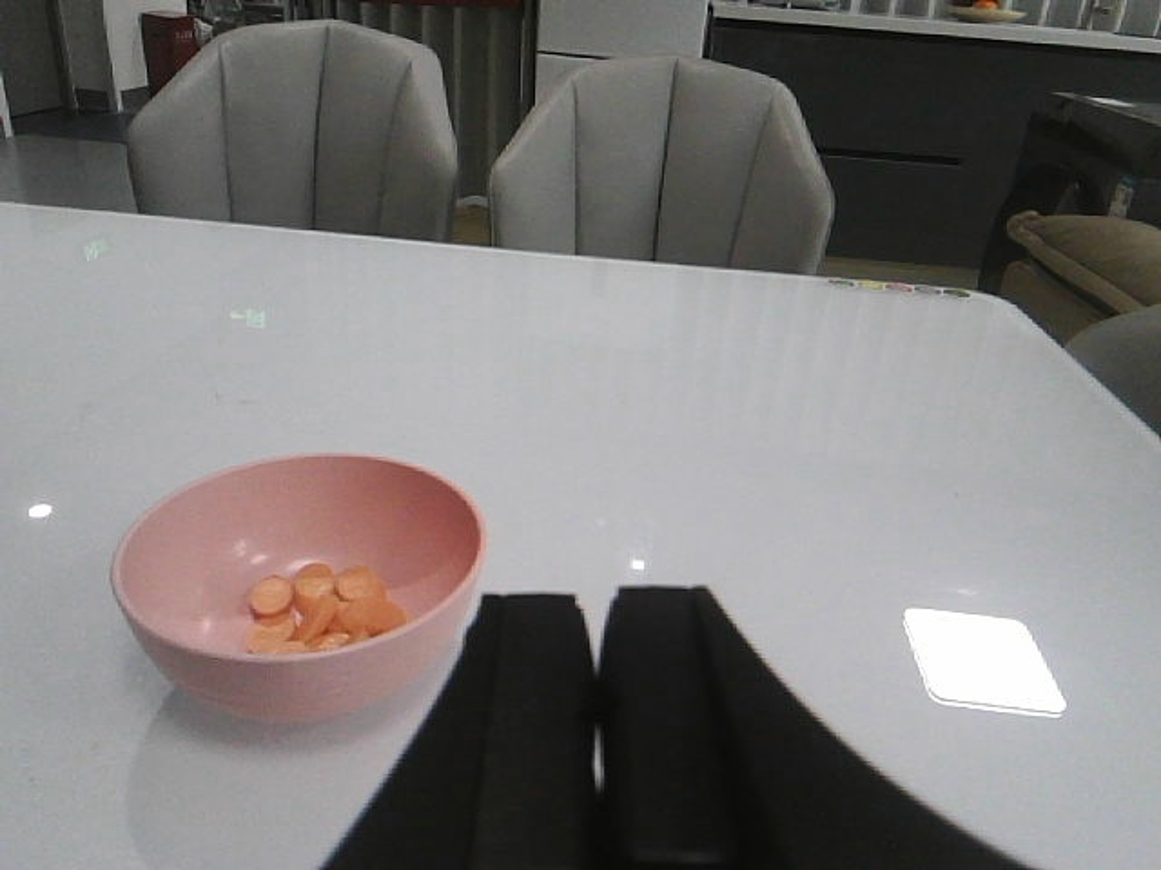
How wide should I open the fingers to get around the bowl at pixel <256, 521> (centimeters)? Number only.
12.2
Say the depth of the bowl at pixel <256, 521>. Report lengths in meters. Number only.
0.381
